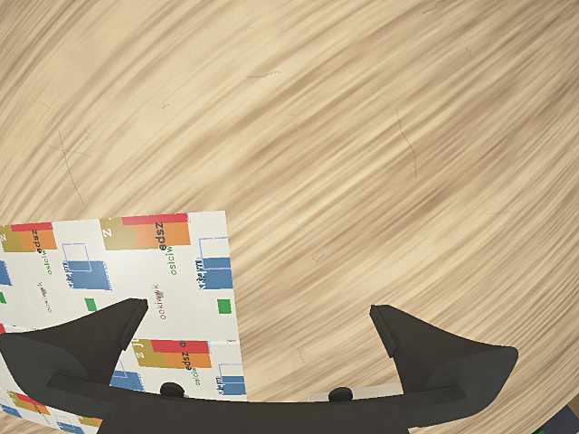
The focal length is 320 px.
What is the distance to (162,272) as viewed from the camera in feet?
0.534

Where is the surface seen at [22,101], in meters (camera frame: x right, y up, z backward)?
(-0.147, 0.066, -0.127)

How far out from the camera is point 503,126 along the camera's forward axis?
15.4cm

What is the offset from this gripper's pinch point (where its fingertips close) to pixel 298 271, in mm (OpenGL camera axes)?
(15, 3, -62)

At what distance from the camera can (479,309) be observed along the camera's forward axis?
18.8cm

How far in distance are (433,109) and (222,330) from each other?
0.167 m

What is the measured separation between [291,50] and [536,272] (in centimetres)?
21.9

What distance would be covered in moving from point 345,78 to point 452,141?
6.7 cm

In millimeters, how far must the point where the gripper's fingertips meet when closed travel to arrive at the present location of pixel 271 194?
65

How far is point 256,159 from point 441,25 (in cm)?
12.2

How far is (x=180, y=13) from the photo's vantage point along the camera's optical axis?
126 mm

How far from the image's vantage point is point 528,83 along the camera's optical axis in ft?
0.482

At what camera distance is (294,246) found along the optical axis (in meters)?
0.164

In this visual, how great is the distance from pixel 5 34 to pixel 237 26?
0.142m

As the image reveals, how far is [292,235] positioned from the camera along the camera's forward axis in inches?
6.38

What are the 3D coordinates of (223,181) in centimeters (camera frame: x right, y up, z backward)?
(-3.2, 1.7, -15.1)

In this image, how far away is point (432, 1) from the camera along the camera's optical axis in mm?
132

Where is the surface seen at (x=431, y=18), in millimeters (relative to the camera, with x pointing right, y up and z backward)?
(76, 101, -134)

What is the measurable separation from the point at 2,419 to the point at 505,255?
1.642ft

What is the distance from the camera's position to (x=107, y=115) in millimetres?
136
